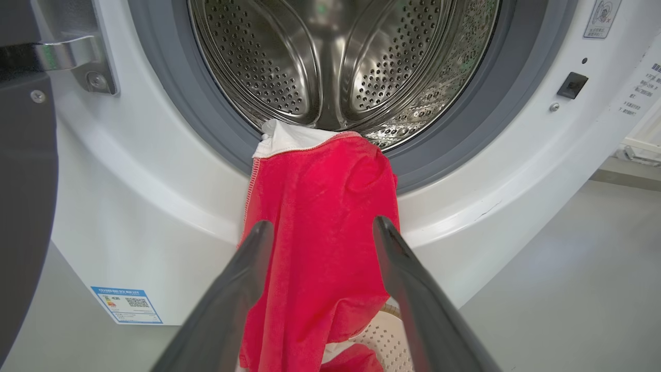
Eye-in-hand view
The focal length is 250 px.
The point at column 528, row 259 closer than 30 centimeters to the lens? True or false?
False
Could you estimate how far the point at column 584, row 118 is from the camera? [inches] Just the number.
8.9
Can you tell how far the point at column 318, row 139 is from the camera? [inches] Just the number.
9.7
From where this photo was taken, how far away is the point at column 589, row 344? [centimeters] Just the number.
49.8
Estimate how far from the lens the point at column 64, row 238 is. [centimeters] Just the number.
23.2
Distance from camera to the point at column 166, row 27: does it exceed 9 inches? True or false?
False
